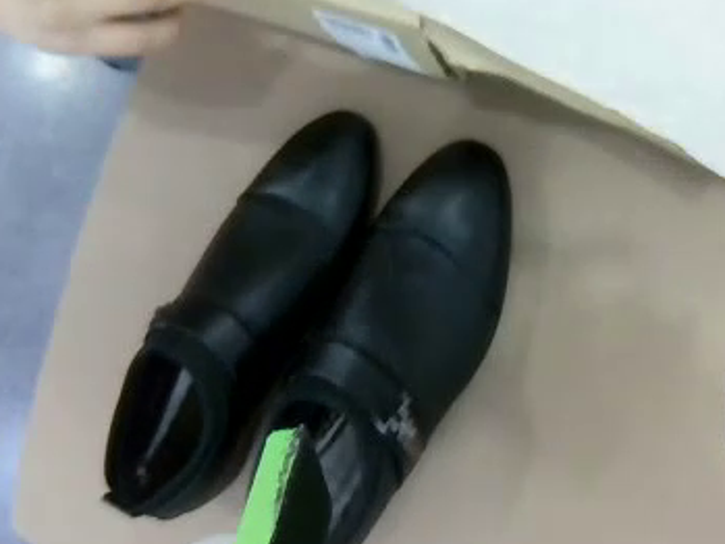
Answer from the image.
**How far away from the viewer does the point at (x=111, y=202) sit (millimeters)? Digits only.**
525

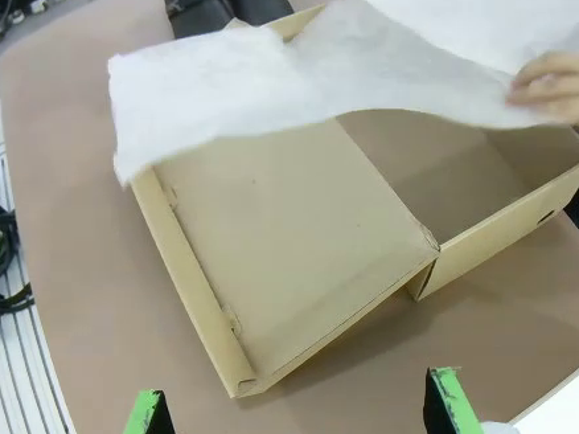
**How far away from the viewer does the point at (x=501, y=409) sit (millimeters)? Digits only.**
401

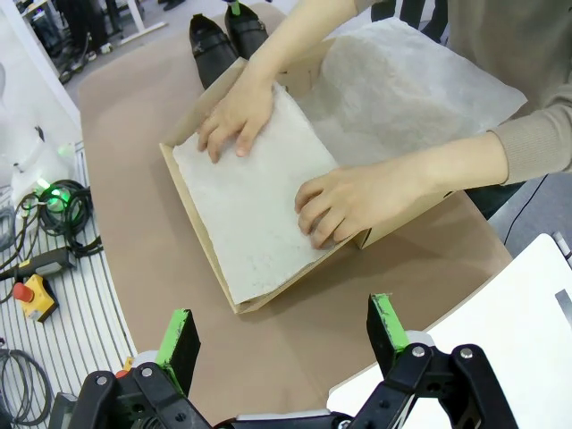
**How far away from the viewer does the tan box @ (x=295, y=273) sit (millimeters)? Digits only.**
407

